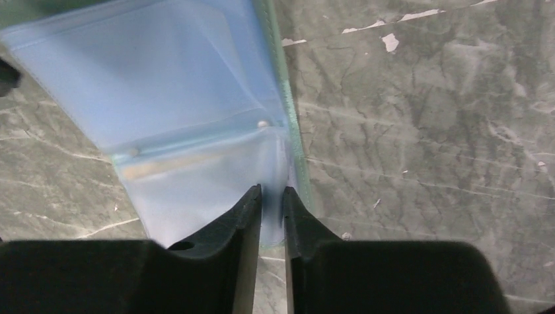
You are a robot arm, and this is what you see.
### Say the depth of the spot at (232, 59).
5.1 in

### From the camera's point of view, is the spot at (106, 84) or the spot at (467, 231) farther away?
the spot at (467, 231)

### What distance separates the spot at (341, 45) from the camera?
4.9 in

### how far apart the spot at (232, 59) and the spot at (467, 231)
6.5 in

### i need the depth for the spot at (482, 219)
6.5 in

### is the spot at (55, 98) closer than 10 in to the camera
yep

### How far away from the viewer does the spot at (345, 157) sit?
5.9 in

